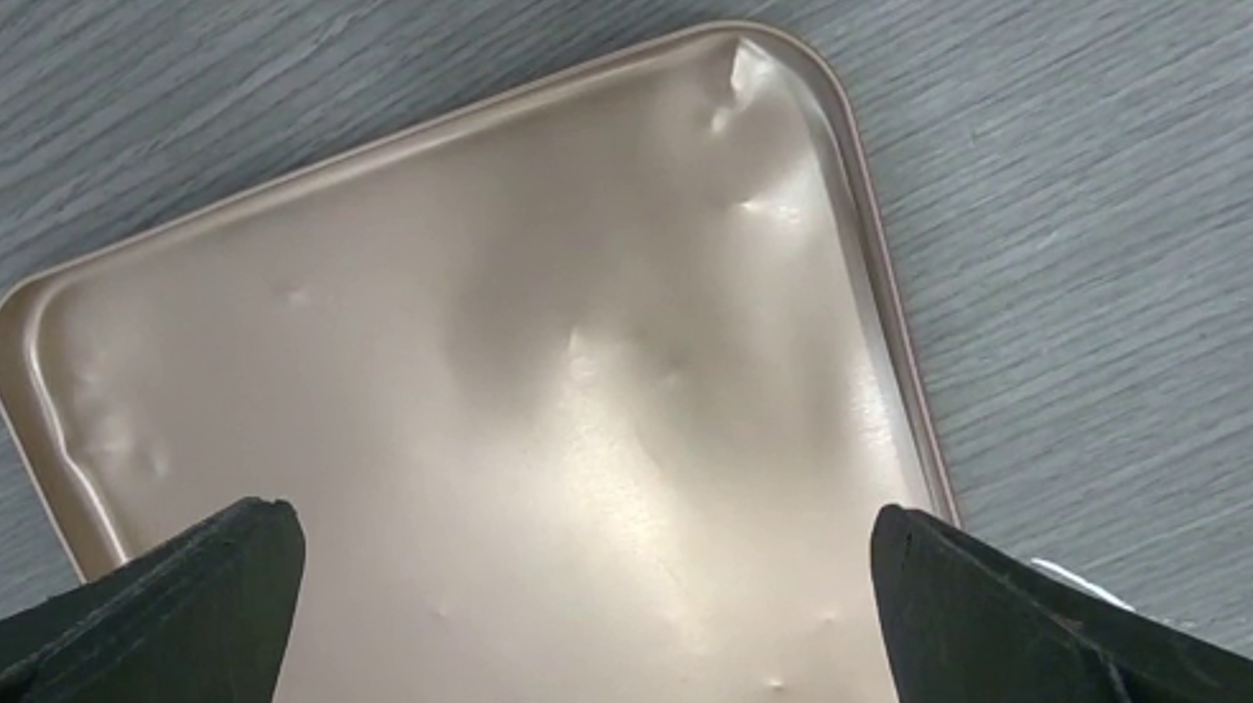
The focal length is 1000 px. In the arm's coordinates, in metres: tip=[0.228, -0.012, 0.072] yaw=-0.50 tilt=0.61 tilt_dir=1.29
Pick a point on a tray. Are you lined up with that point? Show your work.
Tray: pixel (561, 357)
Spot straight below the gripper: (629, 409)
Error right in the image ≈ -0.014 m
Error up in the image ≈ 0.011 m
Image right, in the arm's axes = (cos(yaw), sin(yaw)) = (cos(-0.50), sin(-0.50)) = (0.878, -0.479)
Image up, in the arm's axes = (-sin(yaw), cos(yaw)) = (0.479, 0.878)
Move = error right · image right + error up · image up = -0.014 · (0.878, -0.479) + 0.011 · (0.479, 0.878) = (-0.007, 0.016) m
Target = tip + move = (0.228, -0.012) + (-0.007, 0.016) = (0.221, 0.004) m
Distance to move = √((-0.007)² + 0.016²) = 0.017 m
Lined up (within 0.02 m)? 0.017 < 0.02, so yes
